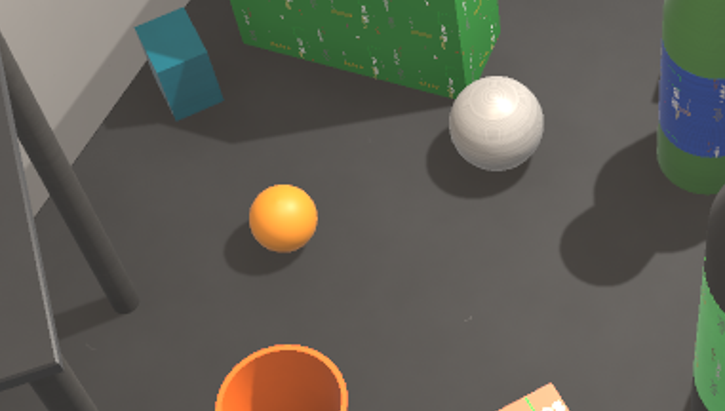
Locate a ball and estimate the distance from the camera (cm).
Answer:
(282, 217), 90.4 cm

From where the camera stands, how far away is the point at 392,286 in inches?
35.93

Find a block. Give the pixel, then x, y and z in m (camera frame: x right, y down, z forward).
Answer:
(179,63), at (-0.110, -0.086, 0.958)

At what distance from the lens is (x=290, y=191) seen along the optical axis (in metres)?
0.913

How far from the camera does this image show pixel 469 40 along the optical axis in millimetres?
940

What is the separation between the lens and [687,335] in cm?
86.9

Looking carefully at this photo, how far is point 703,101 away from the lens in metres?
0.840

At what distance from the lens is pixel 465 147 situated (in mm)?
916

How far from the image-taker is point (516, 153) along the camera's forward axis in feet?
2.989
